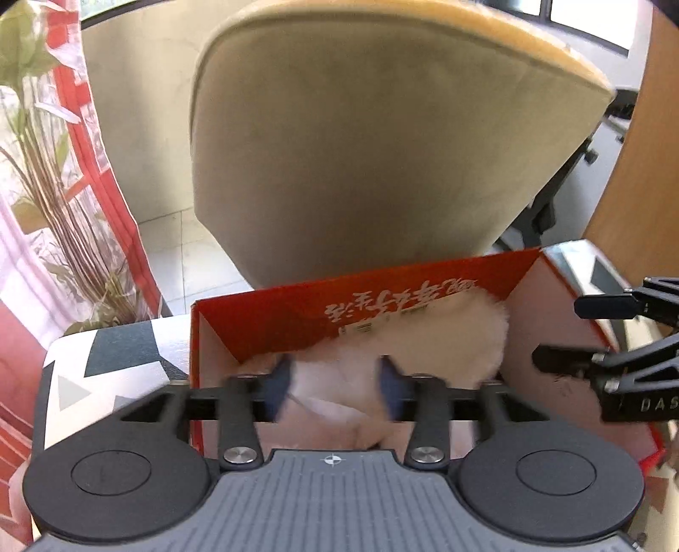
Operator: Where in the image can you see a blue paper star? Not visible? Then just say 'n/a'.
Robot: n/a
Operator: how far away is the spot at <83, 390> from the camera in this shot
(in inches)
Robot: 10.7 in.
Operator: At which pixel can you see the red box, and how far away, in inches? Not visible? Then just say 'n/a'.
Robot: <424, 293>, 9.9 in
